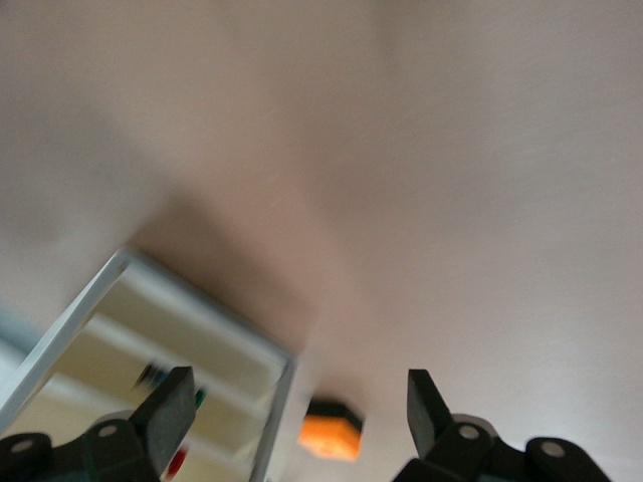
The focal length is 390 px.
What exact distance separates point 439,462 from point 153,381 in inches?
17.31

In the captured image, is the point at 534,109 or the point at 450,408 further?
the point at 450,408

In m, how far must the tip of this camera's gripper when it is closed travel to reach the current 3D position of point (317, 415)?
0.524

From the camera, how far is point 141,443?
10.6cm

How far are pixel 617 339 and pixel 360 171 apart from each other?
0.284 metres

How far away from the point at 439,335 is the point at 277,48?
1.060 feet

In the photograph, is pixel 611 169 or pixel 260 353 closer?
pixel 611 169

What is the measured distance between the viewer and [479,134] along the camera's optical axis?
0.244 meters

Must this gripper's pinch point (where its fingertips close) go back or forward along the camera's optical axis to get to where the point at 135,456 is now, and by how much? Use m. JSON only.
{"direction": "back", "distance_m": 0.074}

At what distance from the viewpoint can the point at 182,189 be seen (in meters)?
0.356

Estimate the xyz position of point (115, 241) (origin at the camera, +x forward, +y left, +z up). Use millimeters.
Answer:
(453, 246, 4)

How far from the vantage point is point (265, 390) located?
0.538 m

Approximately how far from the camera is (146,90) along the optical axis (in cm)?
28.7

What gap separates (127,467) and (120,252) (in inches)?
15.98

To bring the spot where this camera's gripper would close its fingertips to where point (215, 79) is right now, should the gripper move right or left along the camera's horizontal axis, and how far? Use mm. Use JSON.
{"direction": "left", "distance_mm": 65}

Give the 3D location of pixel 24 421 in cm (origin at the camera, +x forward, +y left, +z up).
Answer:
(35.9, 27.9, -16.4)

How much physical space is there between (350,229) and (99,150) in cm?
23.5

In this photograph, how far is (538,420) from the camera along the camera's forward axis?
1.652ft

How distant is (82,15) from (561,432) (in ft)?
2.196

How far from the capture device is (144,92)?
289mm

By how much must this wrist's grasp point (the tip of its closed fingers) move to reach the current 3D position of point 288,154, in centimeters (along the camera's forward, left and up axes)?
(13.1, 1.7, 13.1)

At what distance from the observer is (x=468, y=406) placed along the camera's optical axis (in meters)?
0.524

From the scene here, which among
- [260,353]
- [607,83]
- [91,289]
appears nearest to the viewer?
[607,83]

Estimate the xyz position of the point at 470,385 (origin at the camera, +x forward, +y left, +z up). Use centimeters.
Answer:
(48.2, -18.2, -17.4)

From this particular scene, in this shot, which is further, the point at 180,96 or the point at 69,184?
the point at 69,184

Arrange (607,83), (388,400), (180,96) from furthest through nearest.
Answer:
1. (388,400)
2. (180,96)
3. (607,83)

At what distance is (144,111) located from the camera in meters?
0.302
